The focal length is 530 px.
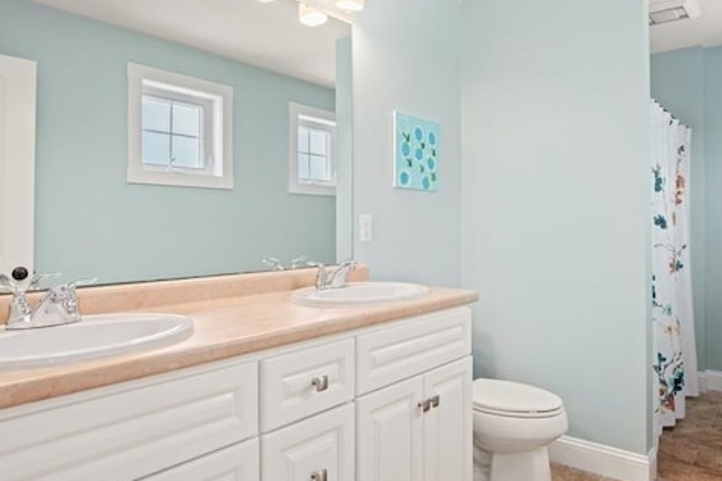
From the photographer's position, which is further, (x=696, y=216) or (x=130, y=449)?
(x=696, y=216)

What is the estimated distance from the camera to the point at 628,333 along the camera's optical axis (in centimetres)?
227

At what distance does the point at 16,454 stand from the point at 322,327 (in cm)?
65

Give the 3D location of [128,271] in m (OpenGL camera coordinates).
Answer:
(-0.65, -0.09, -1.57)

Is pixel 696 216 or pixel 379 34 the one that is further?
pixel 696 216

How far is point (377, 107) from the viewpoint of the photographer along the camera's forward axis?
2.32m

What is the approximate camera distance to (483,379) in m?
2.51

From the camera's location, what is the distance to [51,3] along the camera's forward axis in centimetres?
147

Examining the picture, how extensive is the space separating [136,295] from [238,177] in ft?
1.71

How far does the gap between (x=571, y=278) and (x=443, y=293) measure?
0.91 meters

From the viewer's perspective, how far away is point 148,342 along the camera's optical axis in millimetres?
1055

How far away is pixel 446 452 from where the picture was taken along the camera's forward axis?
5.83 ft

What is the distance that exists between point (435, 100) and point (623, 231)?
1104 millimetres

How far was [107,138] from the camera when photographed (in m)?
1.54

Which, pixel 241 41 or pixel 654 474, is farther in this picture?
pixel 654 474

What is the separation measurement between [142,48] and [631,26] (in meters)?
1.97

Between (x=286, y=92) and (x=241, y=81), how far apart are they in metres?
0.20

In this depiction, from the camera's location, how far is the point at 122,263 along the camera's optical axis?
1558mm

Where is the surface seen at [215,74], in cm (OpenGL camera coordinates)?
(-48, 56, -181)

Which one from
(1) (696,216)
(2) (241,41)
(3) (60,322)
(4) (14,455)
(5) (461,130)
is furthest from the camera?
(1) (696,216)

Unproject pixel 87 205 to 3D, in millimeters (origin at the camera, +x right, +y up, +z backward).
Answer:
(-736, 96, -1502)

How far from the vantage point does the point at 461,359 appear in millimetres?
1859

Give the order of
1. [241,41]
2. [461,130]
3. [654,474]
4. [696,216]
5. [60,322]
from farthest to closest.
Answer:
[696,216] > [461,130] > [654,474] > [241,41] > [60,322]
